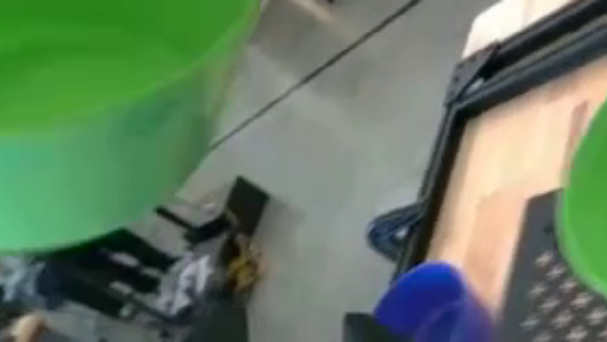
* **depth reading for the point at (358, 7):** 4.27 m
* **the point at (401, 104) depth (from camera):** 3.09 m
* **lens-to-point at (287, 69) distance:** 4.69 m
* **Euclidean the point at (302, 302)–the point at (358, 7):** 2.13 m
